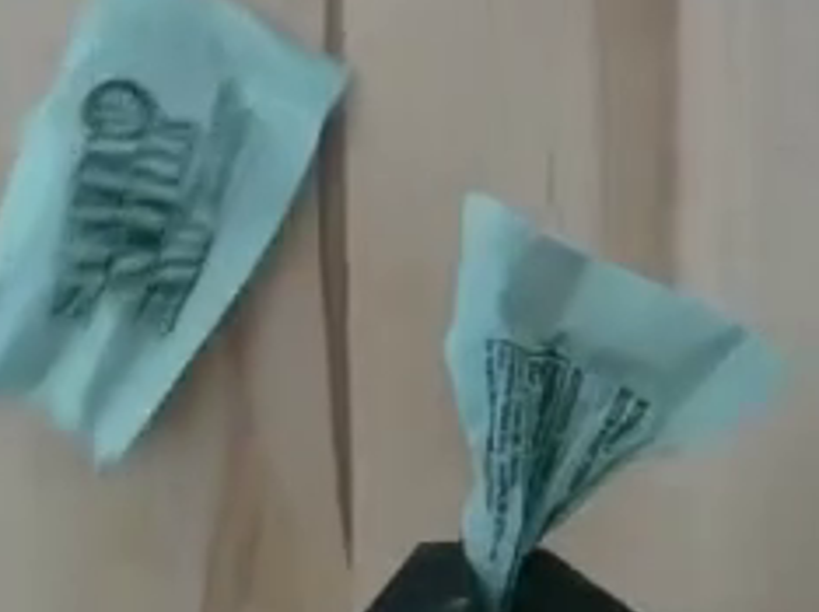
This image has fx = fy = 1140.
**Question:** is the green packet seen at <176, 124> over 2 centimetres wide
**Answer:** Yes.

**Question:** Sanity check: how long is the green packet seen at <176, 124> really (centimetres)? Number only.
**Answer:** 5.8

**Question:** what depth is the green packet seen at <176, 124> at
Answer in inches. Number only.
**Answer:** 5.7

